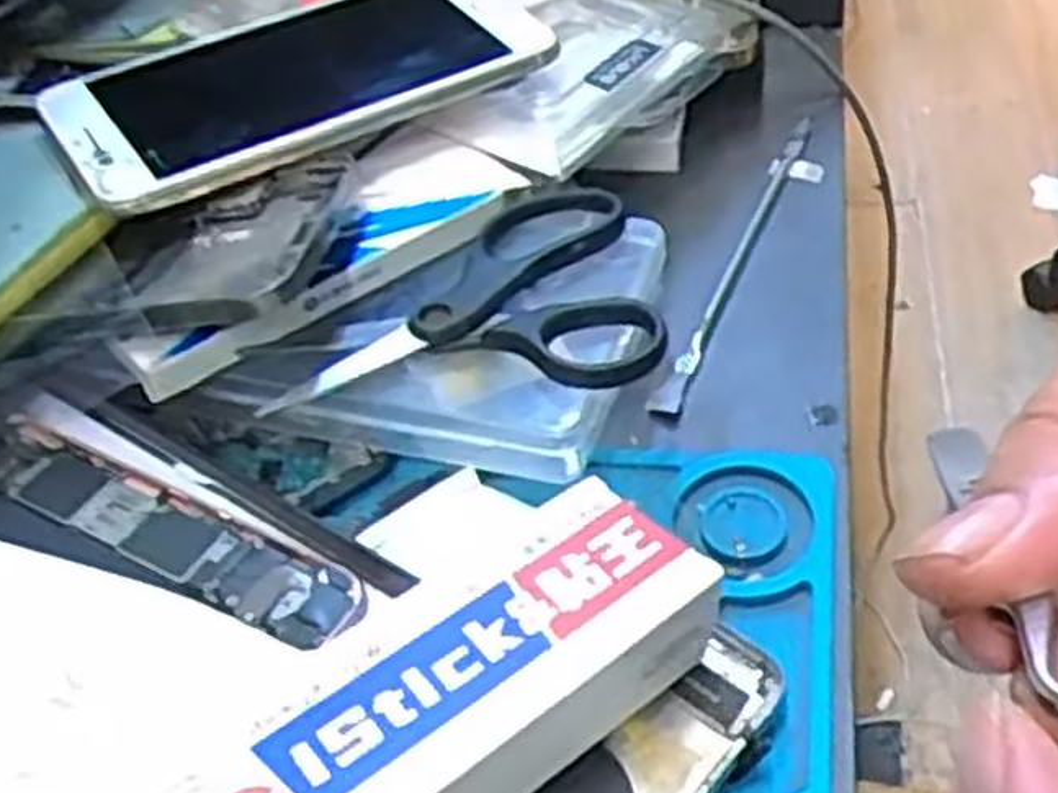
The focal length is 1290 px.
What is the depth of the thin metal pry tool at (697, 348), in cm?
45.5
